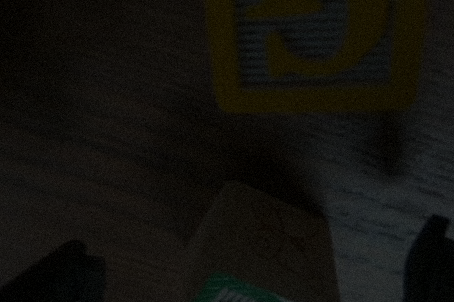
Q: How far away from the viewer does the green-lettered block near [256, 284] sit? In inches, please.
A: 3.5 inches
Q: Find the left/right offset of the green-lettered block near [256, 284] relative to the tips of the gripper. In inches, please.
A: 0.2 inches to the right
